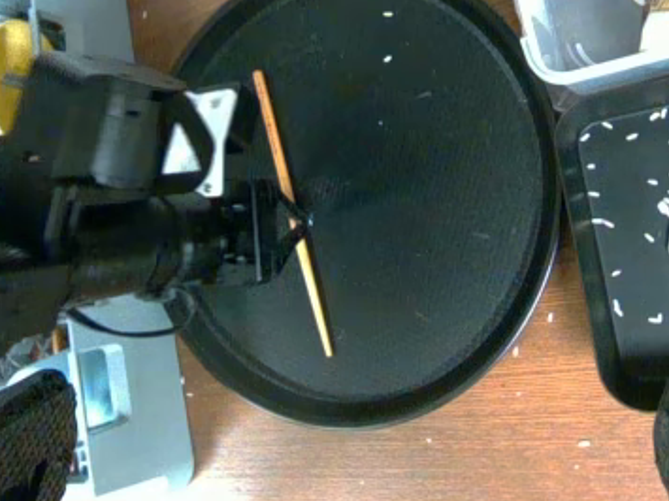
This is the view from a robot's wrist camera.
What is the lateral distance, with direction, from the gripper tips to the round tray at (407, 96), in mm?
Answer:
Right 32 mm
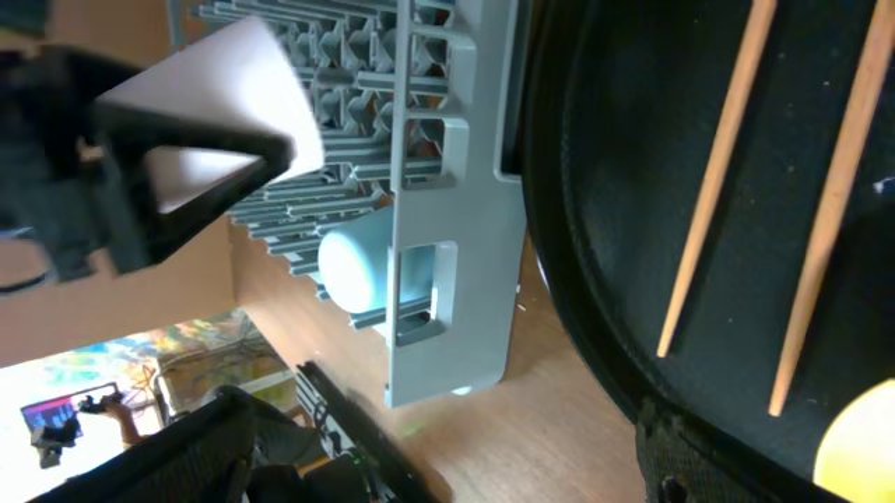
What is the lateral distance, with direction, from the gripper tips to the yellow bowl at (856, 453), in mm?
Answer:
Right 143 mm
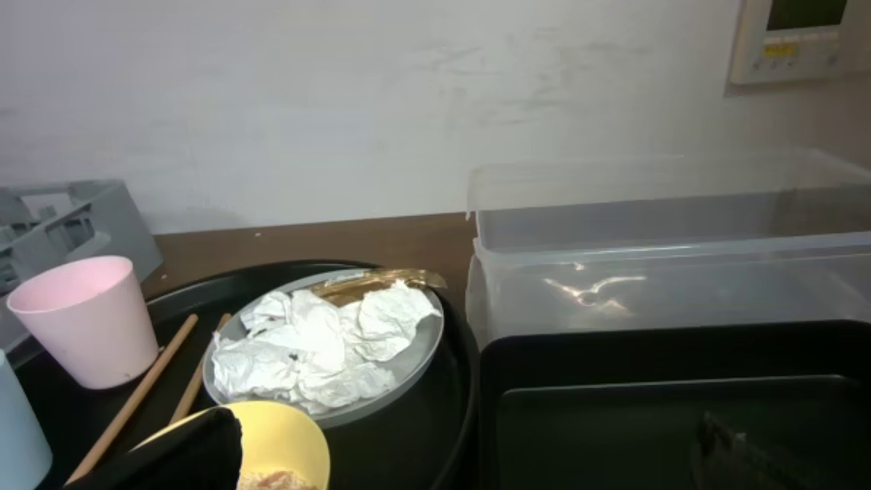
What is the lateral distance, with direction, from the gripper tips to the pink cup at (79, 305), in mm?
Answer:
Left 264 mm
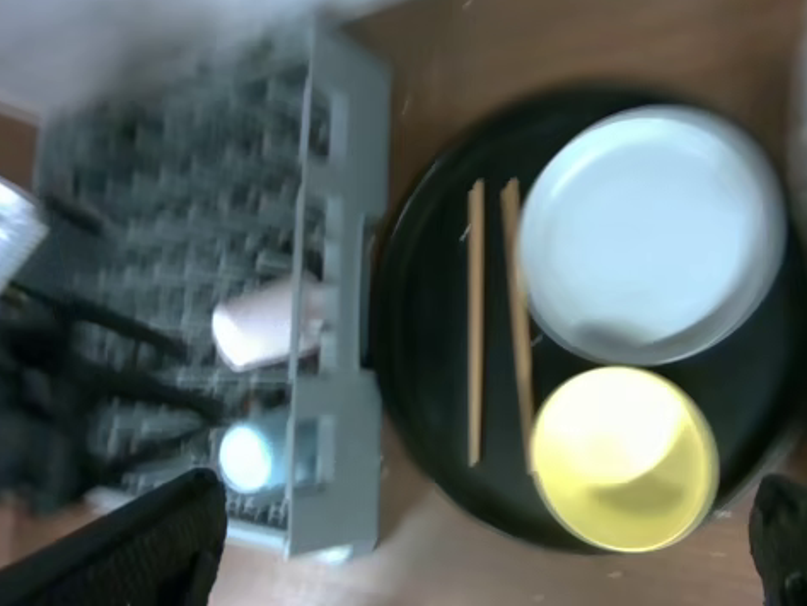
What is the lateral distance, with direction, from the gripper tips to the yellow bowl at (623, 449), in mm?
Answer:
Right 100 mm
